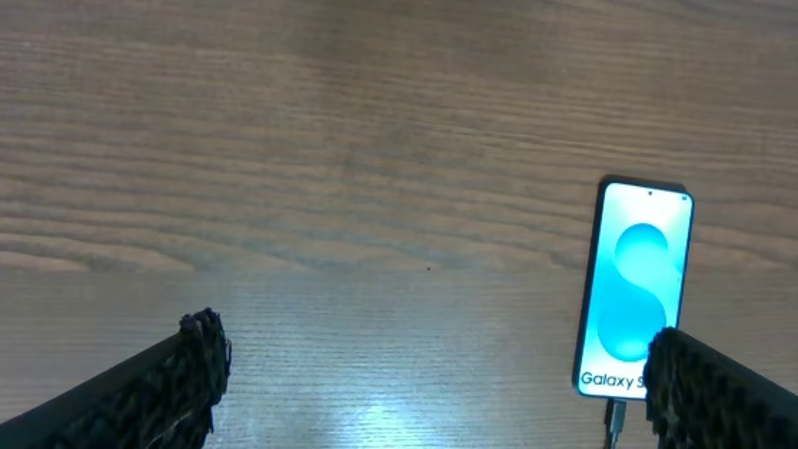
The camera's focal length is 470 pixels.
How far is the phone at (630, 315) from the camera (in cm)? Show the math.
Actual size: about 16.1 cm
Edge pixels: (619, 398), (648, 181)
Size in the image = sqrt((648 - 619)^2 + (398 - 181)^2) = 219 px
Depth = focal length * actual size / size in the image = 470 * 16.1 / 219 = 34.6 cm
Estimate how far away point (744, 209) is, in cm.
36.9
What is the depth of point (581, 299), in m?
0.343
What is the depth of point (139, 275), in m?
0.289
